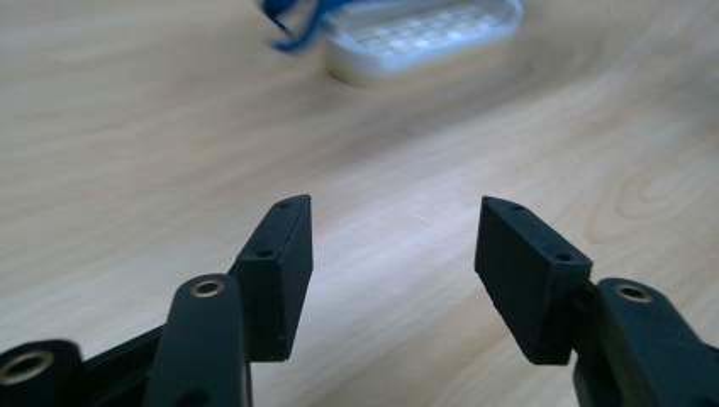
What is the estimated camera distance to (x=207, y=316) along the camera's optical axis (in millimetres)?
60

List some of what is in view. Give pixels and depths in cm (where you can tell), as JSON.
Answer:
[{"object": "cloth", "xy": [311, 22]}, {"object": "basket", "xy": [424, 38], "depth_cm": 26.2}]

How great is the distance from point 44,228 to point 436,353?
18.0 centimetres

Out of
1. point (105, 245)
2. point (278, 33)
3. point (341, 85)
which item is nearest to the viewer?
point (105, 245)

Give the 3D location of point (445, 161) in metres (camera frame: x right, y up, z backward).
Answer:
(0.048, 0.024, -0.208)

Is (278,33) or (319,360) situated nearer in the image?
(319,360)

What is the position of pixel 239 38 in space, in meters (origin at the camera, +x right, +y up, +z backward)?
(-0.091, 0.125, -0.277)

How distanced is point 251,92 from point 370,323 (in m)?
0.165

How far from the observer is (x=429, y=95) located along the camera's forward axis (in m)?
0.246

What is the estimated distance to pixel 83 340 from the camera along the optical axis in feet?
0.450

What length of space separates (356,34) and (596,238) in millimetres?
196

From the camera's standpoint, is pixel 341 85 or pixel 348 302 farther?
pixel 341 85

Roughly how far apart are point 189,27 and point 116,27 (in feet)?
0.172

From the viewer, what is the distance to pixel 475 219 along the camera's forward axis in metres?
0.185

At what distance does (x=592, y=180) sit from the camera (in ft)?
0.682

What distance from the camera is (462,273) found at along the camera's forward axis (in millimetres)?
165

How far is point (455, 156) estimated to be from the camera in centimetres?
21.2

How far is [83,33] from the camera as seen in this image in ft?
0.877
